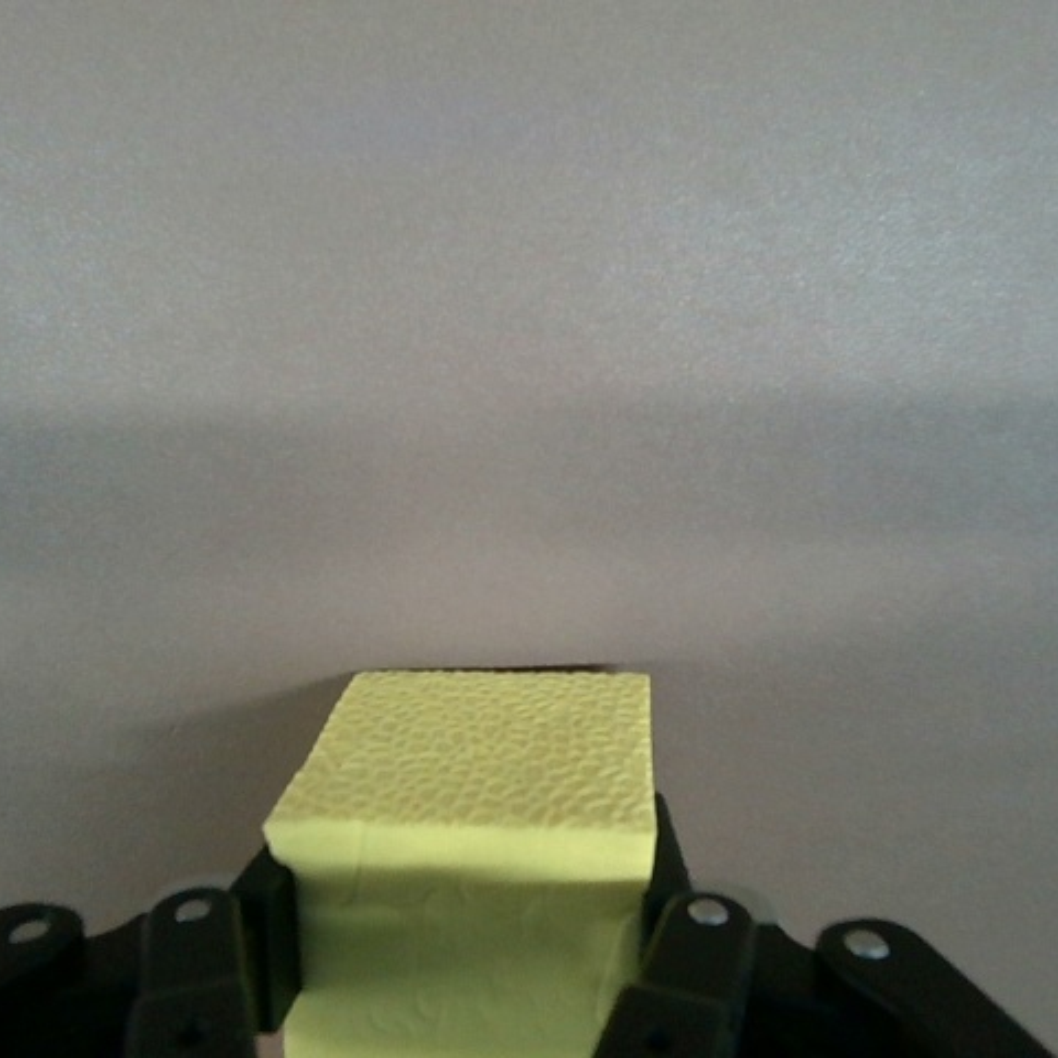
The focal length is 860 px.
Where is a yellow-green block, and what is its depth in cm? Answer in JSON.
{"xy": [463, 827], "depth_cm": 12.0}
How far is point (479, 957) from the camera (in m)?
0.124
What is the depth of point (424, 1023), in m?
0.127
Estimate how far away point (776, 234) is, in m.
0.171
